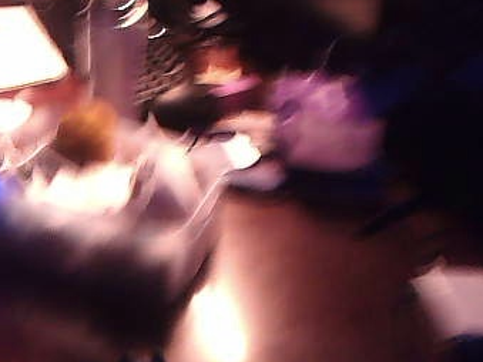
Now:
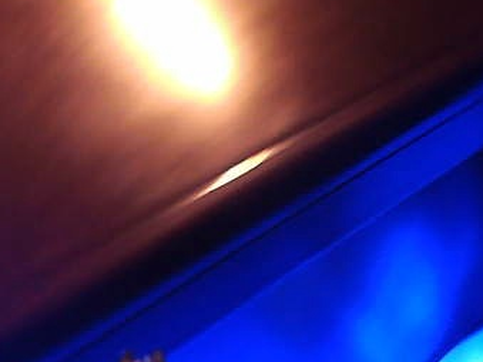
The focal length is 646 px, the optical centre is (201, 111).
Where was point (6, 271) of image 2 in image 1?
out of view
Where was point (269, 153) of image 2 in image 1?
out of view
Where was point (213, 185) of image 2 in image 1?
out of view
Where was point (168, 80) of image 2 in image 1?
out of view
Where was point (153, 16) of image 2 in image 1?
out of view
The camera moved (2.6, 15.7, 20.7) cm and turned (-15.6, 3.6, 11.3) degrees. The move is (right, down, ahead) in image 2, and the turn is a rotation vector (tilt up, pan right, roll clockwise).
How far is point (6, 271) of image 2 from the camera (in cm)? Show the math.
Match in image 1: out of view, so can't triangulate
Depth by eye ≈ 19.7 cm
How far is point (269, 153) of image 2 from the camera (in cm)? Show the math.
Match in image 1: out of view, so can't triangulate
Depth by eye ≈ 22.8 cm
